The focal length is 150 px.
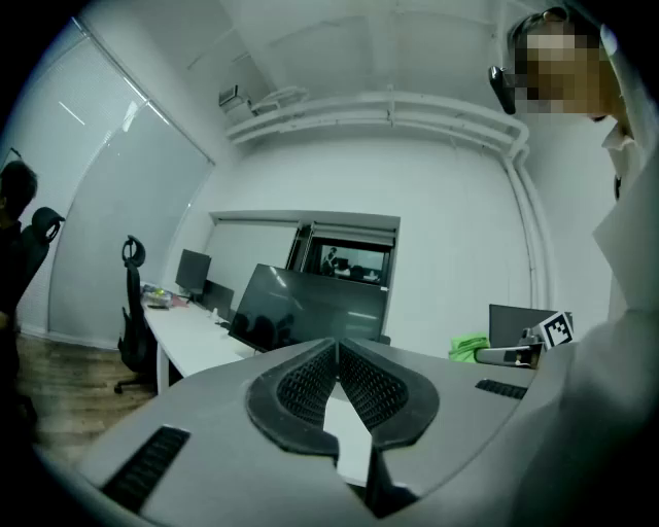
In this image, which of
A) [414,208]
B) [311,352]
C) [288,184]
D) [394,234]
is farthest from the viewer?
[288,184]

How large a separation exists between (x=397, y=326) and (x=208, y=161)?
2.629 meters

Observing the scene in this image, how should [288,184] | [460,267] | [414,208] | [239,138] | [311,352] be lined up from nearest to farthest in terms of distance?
[311,352] < [460,267] < [414,208] < [288,184] < [239,138]

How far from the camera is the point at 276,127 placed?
54.66 inches

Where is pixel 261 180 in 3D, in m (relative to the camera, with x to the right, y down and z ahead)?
(-0.818, -0.916, 1.536)

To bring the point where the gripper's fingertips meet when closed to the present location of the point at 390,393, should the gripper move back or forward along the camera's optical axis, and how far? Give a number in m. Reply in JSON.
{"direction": "back", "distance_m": 0.052}

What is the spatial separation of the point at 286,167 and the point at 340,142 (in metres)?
0.645

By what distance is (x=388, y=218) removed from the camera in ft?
3.518

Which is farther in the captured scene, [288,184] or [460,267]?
[288,184]

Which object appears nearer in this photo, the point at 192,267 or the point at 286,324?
the point at 286,324

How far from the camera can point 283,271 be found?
69.1 cm

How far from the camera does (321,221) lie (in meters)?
1.340

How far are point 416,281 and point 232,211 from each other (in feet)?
6.137

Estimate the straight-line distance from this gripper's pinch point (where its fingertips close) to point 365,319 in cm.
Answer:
46.6

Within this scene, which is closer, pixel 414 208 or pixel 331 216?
pixel 414 208

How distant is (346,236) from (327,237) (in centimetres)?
16.2

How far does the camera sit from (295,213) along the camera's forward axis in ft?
4.283

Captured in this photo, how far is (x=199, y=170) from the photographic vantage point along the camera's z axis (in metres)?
1.372

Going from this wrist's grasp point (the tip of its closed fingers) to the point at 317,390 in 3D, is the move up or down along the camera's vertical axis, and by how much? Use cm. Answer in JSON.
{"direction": "down", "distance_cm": 2.9}

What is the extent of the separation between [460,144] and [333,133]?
1430mm

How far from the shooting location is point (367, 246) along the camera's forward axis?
1316mm

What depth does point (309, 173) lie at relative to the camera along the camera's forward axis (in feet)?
4.512

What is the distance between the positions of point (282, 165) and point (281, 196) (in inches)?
20.05

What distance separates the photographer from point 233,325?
60.5 cm

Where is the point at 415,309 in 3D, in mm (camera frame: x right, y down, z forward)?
(476, 277, 834)

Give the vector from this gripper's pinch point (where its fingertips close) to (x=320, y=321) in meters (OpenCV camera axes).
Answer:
(-0.058, 0.170, 0.451)

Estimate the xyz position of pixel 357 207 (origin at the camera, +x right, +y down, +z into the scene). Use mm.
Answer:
(177, -411, 1122)
